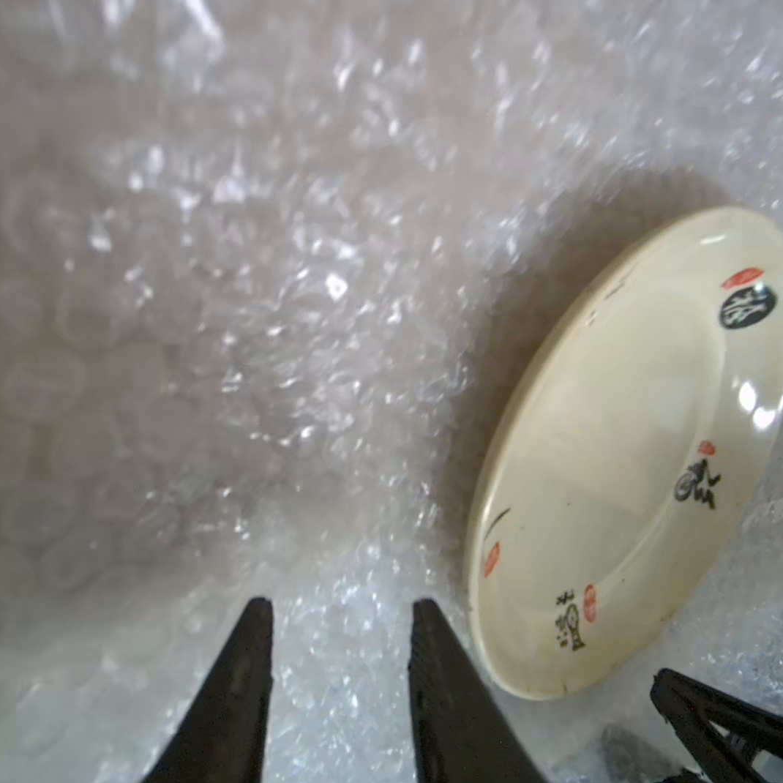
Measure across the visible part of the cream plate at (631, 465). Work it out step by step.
Physical size ≈ 14.8 cm
Opposite edges: (506, 690), (752, 211)
Size in the image = √((752 - 506)² + (690 - 211)²) = 538 px
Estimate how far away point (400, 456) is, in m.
0.128
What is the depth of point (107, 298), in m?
0.087
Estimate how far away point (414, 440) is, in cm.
12.9
